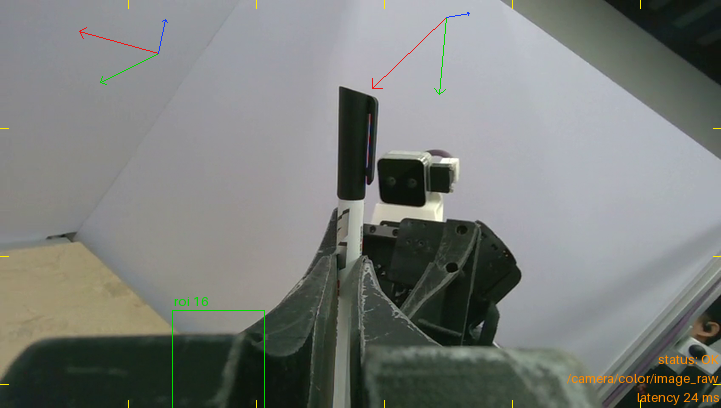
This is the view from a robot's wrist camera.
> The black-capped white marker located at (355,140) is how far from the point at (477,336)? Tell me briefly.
approx 25.9 cm
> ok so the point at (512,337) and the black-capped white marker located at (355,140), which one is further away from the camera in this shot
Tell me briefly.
The point at (512,337) is deeper.
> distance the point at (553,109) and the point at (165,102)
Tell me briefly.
Best guess: 78.7 cm.
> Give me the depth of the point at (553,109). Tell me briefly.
The depth is 66.9 cm.
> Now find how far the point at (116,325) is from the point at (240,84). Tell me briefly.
Somewhere around 52.8 cm.
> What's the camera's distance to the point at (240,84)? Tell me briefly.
Looks like 76.6 cm.
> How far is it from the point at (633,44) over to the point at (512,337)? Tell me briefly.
Best guess: 179.6 cm.
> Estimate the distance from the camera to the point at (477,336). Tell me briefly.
The camera is 32.5 cm from the point at (477,336).
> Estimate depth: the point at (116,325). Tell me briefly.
67.8 cm from the camera.
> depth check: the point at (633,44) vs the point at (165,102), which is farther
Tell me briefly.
The more distant is the point at (633,44).
